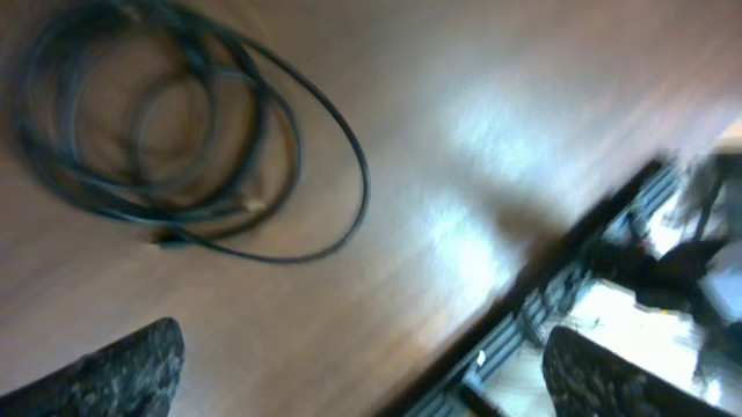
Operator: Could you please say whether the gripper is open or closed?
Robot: The gripper is open.
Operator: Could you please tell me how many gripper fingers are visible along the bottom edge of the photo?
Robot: Two gripper fingers.
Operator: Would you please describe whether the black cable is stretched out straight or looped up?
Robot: The black cable is loosely looped up.
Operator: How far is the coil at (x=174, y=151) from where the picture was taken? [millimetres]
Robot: Its depth is about 284 mm.
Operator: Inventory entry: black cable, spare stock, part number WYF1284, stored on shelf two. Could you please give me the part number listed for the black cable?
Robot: WYF1284
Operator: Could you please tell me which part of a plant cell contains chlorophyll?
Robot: Chlorophyll is found in the chloroplasts.
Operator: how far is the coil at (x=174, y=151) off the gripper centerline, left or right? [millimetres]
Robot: About 150 mm to the left, I think.
